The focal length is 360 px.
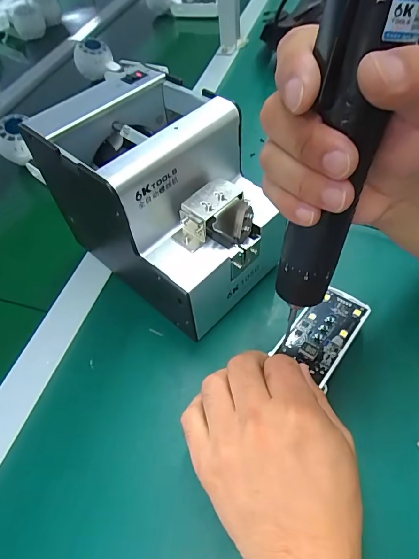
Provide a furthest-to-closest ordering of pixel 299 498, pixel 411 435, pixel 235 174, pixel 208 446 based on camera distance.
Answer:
pixel 235 174, pixel 411 435, pixel 208 446, pixel 299 498

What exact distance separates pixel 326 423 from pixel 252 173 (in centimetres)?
36.5

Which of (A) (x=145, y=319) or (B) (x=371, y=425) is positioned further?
(A) (x=145, y=319)

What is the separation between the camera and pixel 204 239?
282 mm

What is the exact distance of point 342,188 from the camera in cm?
16.9

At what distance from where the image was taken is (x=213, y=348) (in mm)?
318

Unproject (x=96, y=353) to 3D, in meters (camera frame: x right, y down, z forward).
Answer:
(-0.100, 0.066, 0.322)

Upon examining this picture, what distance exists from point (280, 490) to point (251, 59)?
65.6 centimetres

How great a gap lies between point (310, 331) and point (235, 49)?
1.847 ft

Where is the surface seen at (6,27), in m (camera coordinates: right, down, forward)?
(-0.434, -0.538, 0.776)

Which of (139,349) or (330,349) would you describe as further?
(139,349)

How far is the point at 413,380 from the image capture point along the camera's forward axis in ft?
0.977

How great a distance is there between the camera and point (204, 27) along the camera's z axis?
78.7 centimetres

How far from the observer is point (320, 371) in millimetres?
270

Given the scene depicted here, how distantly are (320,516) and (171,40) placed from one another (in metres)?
0.964

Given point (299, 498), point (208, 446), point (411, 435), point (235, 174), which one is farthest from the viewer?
point (235, 174)

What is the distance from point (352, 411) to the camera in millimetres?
300

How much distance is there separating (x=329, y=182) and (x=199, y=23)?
79.6 centimetres

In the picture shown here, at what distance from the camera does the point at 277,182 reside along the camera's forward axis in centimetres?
19.0

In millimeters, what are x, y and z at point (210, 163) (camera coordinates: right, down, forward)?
(1, -99, 309)

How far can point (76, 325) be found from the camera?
0.336m

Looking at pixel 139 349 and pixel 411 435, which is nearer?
pixel 411 435

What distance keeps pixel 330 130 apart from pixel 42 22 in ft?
2.937
